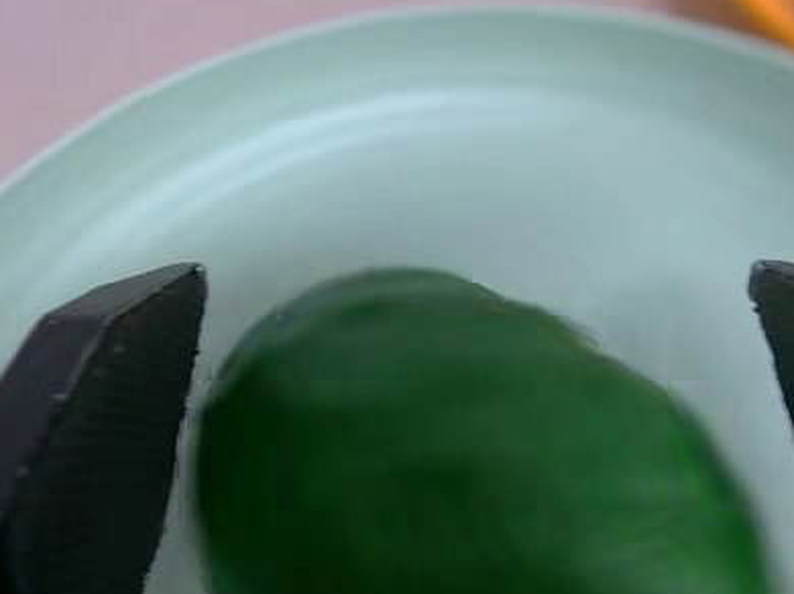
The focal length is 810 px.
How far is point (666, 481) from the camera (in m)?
0.080
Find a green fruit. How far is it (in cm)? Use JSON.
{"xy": [479, 511], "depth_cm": 7.5}
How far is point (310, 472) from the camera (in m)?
0.082
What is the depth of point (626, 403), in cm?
8.7
